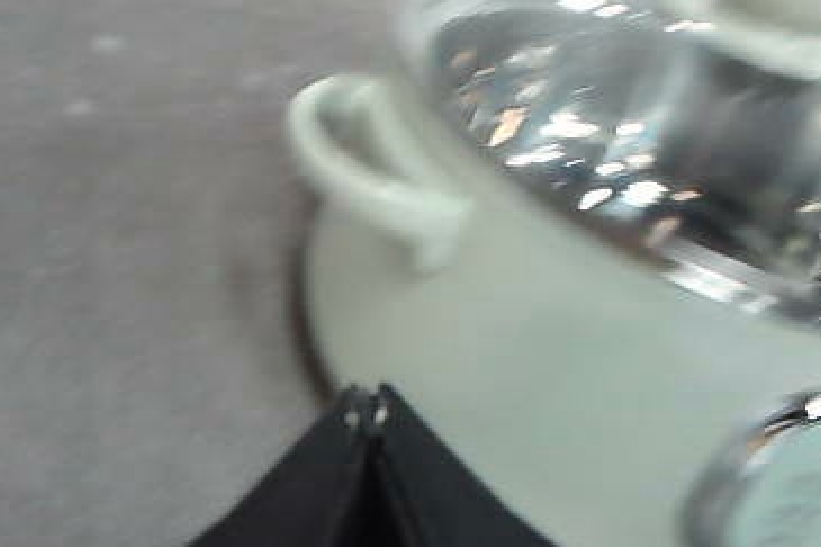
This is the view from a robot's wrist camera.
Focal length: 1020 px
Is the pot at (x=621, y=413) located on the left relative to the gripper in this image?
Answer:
no
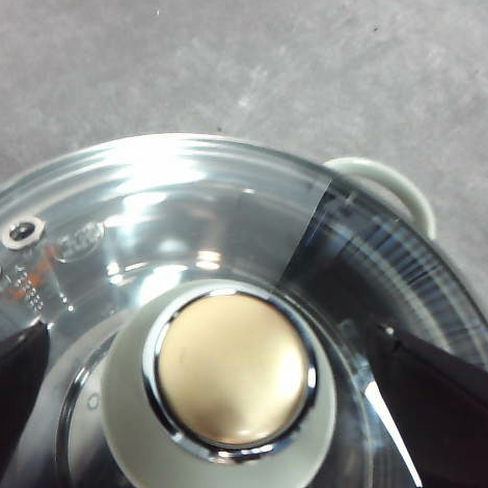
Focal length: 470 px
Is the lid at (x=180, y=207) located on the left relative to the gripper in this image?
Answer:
yes
